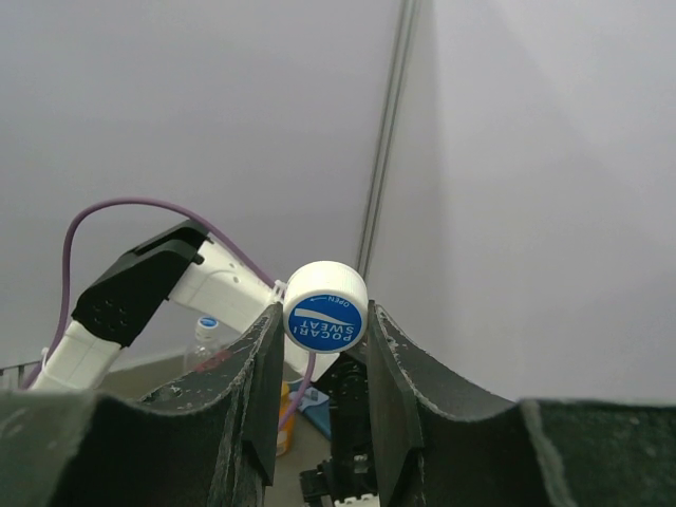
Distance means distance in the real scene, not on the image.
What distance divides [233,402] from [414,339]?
0.993m

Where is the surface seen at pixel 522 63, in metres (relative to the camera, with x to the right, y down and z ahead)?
(0.324, -0.339, 0.720)

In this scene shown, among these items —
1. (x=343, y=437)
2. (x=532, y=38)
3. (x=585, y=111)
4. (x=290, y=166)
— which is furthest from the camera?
(x=290, y=166)

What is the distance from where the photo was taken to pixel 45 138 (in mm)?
642

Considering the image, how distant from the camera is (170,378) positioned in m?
0.785

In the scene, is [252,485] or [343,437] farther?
[343,437]

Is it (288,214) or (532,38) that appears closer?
(532,38)

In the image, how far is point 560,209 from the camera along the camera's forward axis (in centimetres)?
69.8

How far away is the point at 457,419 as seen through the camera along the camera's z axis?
0.041m

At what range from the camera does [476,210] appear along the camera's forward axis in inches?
32.81

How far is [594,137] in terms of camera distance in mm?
640

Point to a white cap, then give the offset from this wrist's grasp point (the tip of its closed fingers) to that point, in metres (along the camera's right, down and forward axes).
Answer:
[325,306], offset (0.000, -0.004, -0.017)

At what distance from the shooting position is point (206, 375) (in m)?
0.084

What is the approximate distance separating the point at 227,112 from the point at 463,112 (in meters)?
0.465

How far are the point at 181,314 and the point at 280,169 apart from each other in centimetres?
38.2

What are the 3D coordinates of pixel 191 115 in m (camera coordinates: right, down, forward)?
(-0.264, -0.256, 0.745)

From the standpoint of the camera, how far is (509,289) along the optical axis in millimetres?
793

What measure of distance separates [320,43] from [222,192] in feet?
1.170
